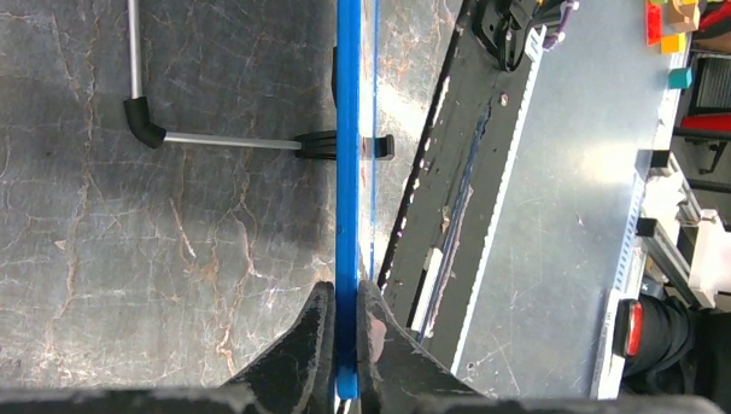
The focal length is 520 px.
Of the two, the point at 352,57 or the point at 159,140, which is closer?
the point at 352,57

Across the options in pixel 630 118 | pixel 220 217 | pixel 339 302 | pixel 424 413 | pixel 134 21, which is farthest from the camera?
pixel 630 118

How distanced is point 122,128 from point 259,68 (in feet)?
0.288

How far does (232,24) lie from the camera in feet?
0.940

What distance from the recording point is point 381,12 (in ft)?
1.211

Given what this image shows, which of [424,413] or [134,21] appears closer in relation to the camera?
[424,413]

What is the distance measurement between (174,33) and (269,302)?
0.159 meters

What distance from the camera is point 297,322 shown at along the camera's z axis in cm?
11.0

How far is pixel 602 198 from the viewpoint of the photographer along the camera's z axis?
0.681 metres

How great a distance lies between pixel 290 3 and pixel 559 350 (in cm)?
50.3

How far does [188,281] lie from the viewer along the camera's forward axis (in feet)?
0.904

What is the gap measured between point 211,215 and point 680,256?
860 mm

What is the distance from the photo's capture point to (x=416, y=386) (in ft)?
0.253

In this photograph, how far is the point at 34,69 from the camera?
0.721 feet

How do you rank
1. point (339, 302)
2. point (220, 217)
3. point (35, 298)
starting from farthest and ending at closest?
point (220, 217) > point (35, 298) > point (339, 302)

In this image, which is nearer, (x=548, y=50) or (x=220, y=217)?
(x=220, y=217)

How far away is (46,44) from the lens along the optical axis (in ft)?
0.729

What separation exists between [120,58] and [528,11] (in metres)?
0.382

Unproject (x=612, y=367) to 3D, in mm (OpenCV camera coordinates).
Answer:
(347, 226, 731)

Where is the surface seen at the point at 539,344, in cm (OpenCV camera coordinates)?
(19.4, 15.4, 58.0)

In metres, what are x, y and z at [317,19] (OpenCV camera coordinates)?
(-0.030, -0.117, 0.330)

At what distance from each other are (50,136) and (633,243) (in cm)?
76.9

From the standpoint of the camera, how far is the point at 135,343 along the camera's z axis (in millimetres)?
256
